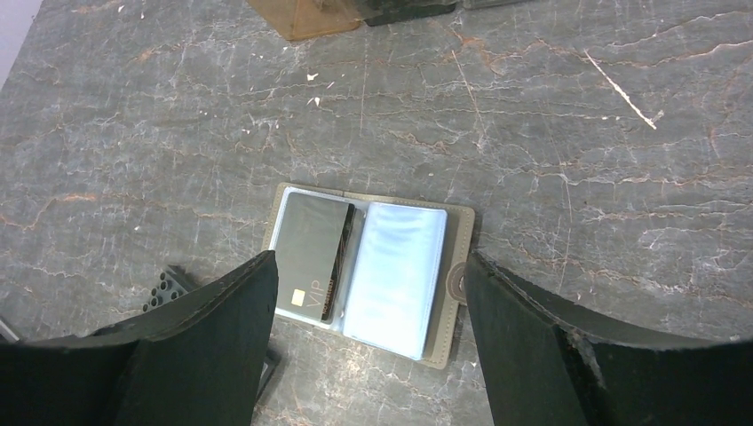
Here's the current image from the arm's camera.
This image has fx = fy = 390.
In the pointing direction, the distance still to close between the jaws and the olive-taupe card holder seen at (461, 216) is 80 millimeters.
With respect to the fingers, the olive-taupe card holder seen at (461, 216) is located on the right.
